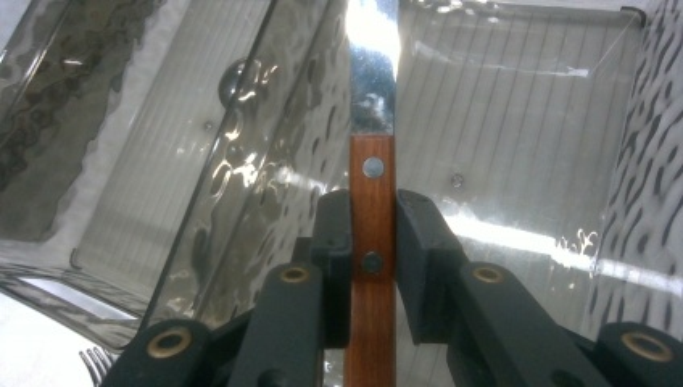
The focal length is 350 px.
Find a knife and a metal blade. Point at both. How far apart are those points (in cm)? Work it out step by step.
Knife: pixel (366, 83), depth ≈ 8.7 cm
Metal blade: pixel (366, 105), depth ≈ 8.7 cm
Offset across the image ≈ 0.6 cm
Depth offset = 8.7 - 8.7 = 0.0 cm
Straight-line distance = sqrt(offset across the image^2 + depth offset^2) = sqrt(0.6^2 + 0.0^2) = 0.6 cm
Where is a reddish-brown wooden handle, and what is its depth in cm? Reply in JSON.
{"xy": [371, 350], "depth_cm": 8.5}
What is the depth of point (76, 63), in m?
0.254
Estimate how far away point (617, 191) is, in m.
0.172
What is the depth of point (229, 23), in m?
0.287
